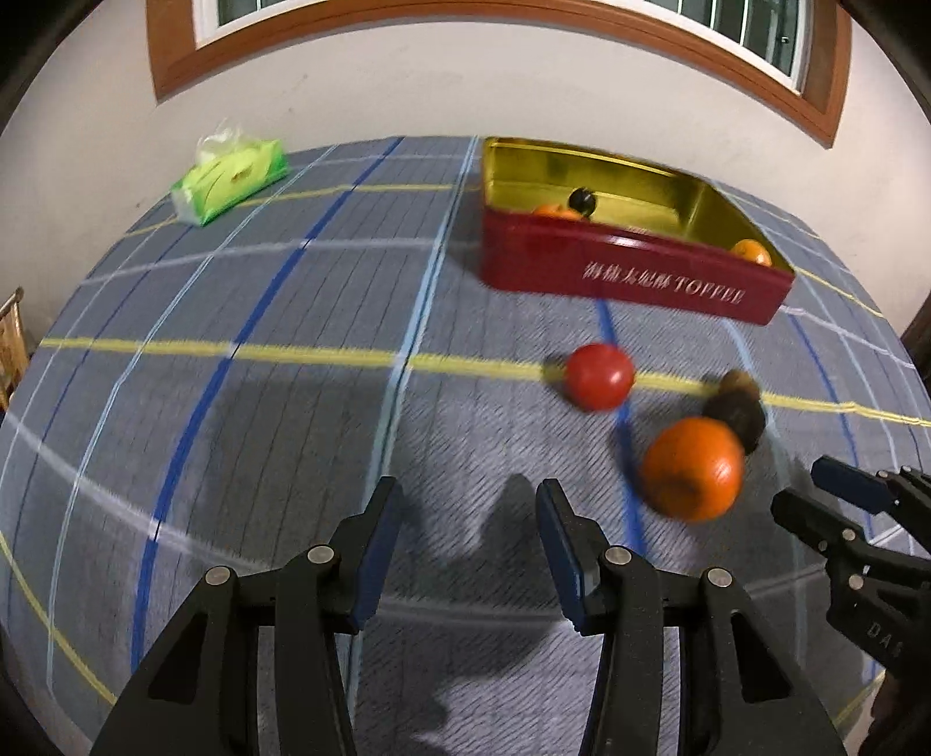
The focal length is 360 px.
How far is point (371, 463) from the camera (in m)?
0.14
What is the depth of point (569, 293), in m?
0.20
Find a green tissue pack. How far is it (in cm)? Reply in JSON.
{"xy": [234, 166], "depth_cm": 27.7}
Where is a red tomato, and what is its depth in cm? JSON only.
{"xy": [599, 371], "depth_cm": 14.1}
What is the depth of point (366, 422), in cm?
15.2
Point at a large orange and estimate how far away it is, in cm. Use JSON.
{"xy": [693, 466], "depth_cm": 10.4}
